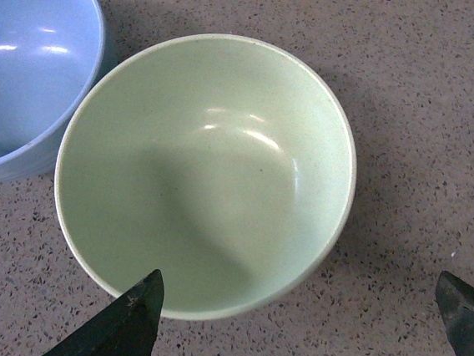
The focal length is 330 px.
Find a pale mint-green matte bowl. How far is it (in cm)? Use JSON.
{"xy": [206, 163], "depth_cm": 20.4}
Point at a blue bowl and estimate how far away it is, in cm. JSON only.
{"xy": [56, 46], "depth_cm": 22.6}
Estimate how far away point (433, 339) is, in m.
0.175
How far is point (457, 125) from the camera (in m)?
0.206
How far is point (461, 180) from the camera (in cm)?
19.6
